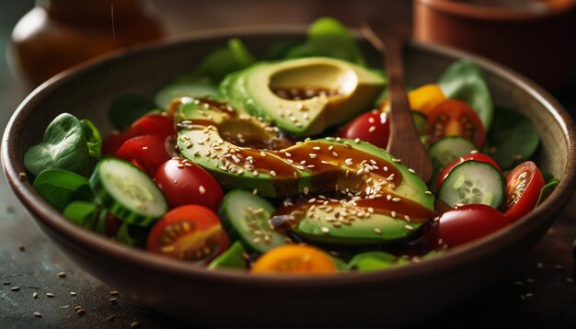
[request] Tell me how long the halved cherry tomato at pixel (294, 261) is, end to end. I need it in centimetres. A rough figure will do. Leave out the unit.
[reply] 3
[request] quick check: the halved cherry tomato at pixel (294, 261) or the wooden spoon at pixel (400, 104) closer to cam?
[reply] halved cherry tomato
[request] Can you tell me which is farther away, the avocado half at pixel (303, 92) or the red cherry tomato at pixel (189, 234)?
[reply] avocado half
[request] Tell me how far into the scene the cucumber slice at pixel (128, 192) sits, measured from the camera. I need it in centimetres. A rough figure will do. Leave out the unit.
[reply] 45
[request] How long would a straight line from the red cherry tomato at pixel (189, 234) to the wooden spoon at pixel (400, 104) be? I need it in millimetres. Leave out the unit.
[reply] 151
